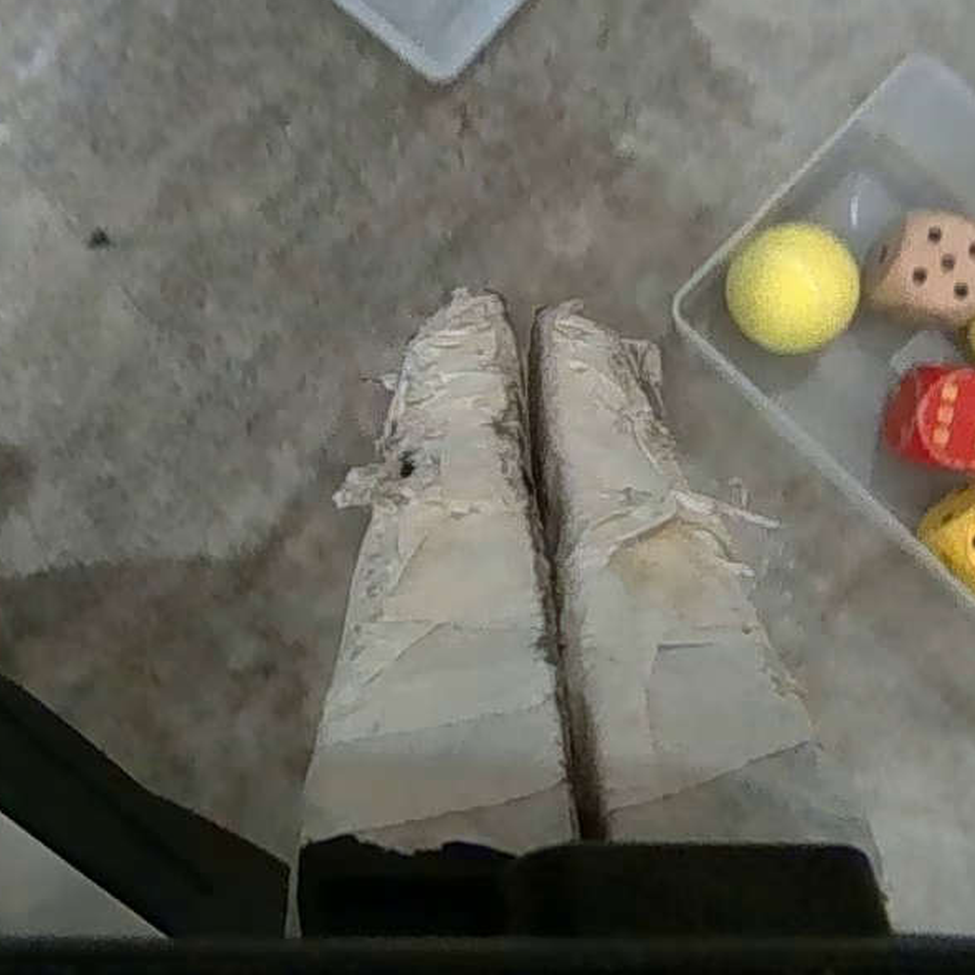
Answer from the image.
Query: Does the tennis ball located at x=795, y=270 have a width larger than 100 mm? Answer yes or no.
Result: no
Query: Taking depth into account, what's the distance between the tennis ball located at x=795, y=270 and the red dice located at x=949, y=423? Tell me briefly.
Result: 107 mm
